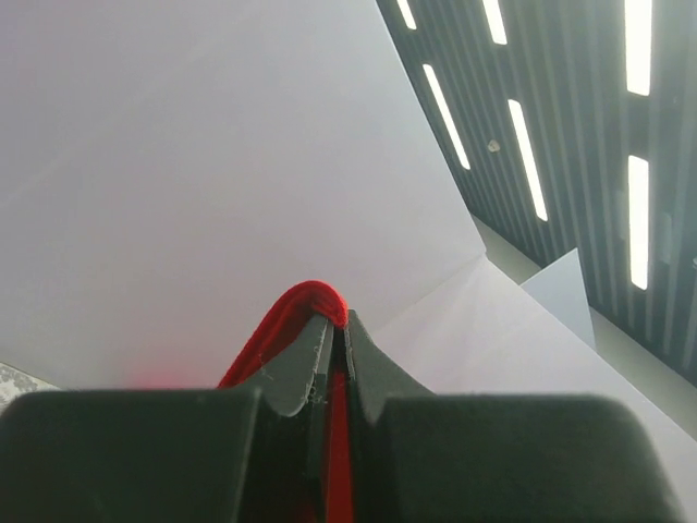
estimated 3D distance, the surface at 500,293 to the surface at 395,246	36.0 cm
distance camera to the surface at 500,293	123.2 cm
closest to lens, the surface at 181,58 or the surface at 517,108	the surface at 181,58
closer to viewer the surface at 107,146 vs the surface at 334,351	the surface at 334,351
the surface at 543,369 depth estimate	108.5 cm
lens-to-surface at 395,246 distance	112.2 cm
